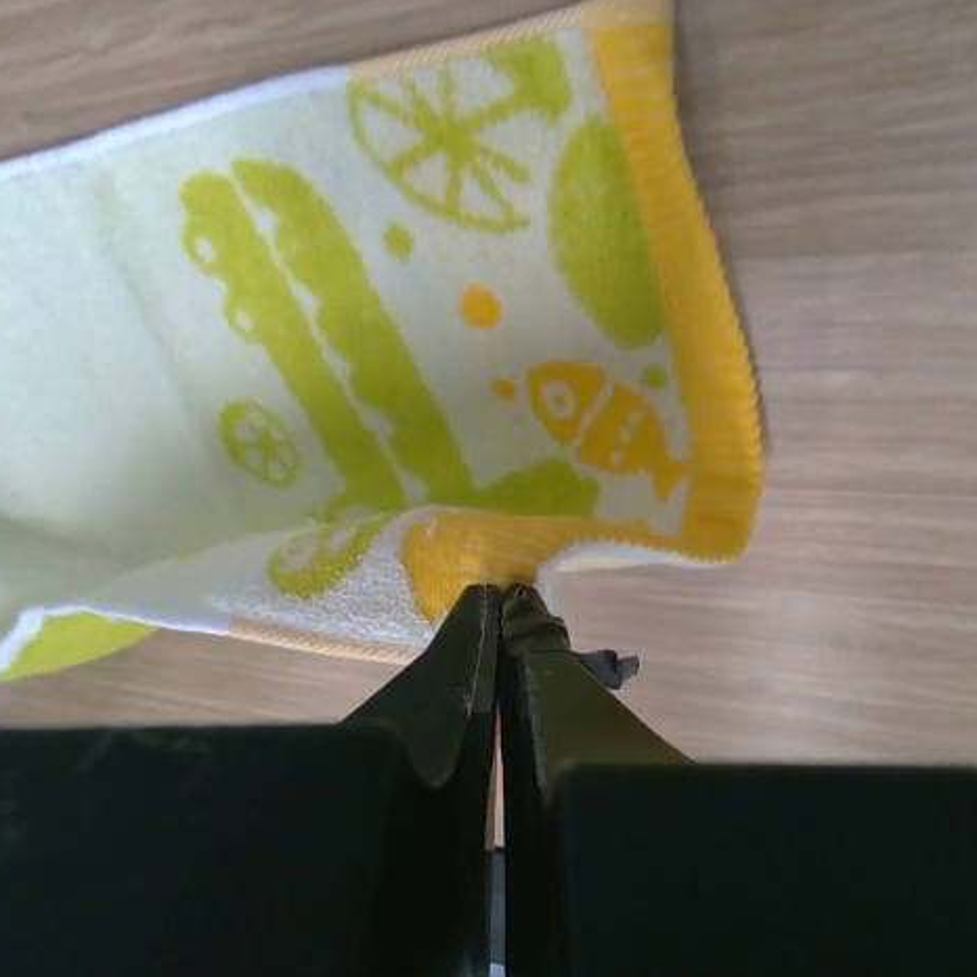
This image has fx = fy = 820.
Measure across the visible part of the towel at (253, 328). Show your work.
Real span ≈ 14.5 cm
Edge pixels: (197, 104), (335, 651)
Span in pixels = √((335 − 197)² + (651 − 104)²) = 564 px
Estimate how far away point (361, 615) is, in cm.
19.7
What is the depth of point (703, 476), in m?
0.223
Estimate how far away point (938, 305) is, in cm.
17.7
